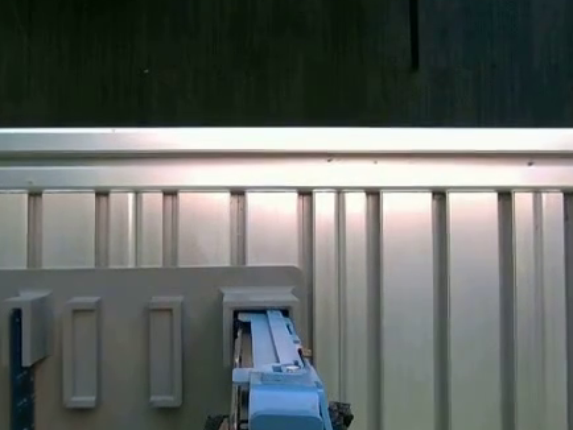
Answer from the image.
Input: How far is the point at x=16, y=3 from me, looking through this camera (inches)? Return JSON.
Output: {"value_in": 42.7}
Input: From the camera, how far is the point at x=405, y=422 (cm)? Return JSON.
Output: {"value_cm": 31.0}
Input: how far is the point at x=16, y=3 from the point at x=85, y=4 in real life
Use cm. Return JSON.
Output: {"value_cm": 14.9}
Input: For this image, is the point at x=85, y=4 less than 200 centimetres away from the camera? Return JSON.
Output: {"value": true}
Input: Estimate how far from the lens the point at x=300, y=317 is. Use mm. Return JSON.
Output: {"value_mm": 299}
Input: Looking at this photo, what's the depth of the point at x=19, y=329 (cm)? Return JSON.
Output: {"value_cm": 26.3}
